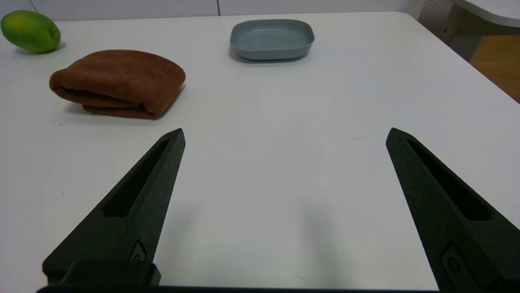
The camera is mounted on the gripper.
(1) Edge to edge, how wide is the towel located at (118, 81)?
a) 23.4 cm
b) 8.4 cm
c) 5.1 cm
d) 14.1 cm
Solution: b) 8.4 cm
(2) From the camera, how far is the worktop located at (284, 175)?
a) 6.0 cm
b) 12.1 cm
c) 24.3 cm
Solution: c) 24.3 cm
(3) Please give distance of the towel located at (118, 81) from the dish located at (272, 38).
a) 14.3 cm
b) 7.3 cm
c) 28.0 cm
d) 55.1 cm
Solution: c) 28.0 cm
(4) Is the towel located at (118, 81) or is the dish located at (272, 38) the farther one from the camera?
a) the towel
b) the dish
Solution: b) the dish
